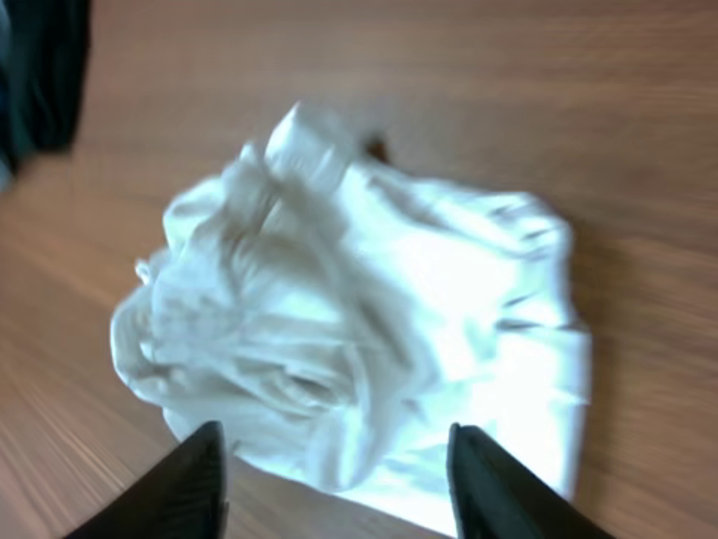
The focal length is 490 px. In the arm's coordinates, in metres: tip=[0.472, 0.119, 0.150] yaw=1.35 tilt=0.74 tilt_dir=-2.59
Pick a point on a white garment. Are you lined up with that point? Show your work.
White garment: at (344, 321)
Where the gripper would land if lowered vertically: (521, 367)
Offset right in the image ~ -0.073 m
Offset up in the image ~ 0.019 m
Image right, in the arm's axes = (cos(yaw), sin(yaw)) = (cos(1.35), sin(1.35)) = (0.219, 0.976)
Image up, in the arm's axes = (-sin(yaw), cos(yaw)) = (-0.976, 0.219)
Move = offset right * image right + offset up * image up = -0.073 * (0.219, 0.976) + 0.019 * (-0.976, 0.219) = (-0.035, -0.067) m
Goal = tip + move = (0.472, 0.119) + (-0.035, -0.067) = (0.437, 0.052) m
Distance to move = sqrt((-0.035)**2 + (-0.067)**2) = 0.076 m
Lined up (within 0.02 m)? 0.076 >= 0.02, so no
